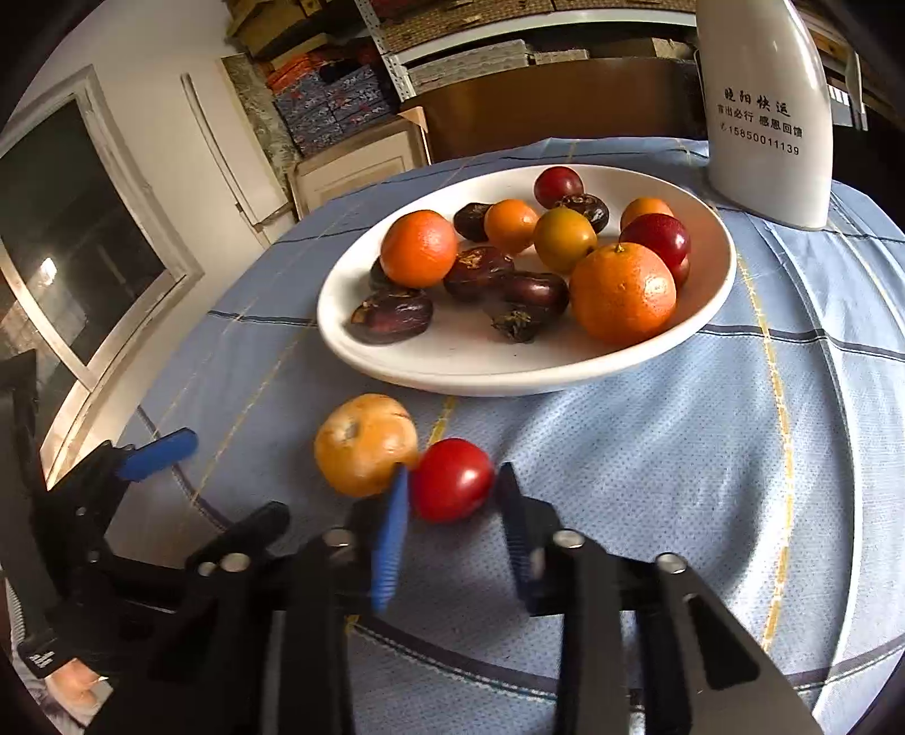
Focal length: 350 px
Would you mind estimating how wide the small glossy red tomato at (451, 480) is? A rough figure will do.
about 3 centimetres
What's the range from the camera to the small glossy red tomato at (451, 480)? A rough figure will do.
about 12 centimetres
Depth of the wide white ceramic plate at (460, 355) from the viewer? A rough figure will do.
about 17 centimetres
